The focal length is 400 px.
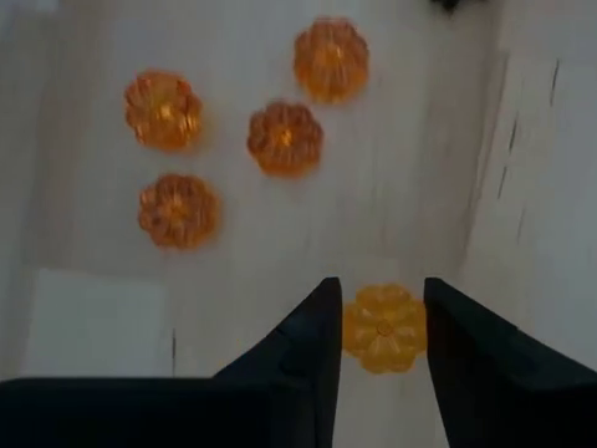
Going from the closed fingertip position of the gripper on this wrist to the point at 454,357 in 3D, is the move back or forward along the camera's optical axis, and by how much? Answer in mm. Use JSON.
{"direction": "back", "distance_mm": 31}

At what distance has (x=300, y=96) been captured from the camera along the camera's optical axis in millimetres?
128

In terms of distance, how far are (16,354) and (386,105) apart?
140 mm

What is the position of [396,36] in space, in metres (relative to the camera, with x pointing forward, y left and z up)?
(0.127, -0.031, 0.060)

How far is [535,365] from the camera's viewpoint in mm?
58

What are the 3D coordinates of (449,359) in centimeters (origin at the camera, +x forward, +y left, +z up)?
(7.9, -3.0, -2.7)

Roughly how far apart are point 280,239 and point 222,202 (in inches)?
0.85

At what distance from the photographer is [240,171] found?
13.0 cm

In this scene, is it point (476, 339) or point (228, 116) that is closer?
point (476, 339)

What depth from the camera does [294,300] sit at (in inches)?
5.12

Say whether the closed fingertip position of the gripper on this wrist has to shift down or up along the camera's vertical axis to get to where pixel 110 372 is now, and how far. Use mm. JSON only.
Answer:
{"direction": "down", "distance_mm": 28}

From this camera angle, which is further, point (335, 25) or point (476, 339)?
point (335, 25)

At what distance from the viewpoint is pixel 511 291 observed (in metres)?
0.126

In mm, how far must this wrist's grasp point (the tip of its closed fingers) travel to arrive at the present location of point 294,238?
34

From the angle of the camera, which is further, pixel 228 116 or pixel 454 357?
pixel 228 116

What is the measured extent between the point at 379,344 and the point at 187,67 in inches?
3.96

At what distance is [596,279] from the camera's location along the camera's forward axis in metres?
0.125

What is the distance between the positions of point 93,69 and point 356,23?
0.273ft

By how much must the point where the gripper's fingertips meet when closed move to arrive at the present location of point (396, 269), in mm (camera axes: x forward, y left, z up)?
(21, -11, 5)

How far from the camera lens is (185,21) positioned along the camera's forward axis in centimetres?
13.0

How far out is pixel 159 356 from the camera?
132mm

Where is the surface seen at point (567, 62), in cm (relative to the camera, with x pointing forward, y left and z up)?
(12.4, -8.8, 5.3)

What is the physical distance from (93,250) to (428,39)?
0.125m

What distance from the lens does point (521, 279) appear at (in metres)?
0.126

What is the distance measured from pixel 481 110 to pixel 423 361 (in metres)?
0.083
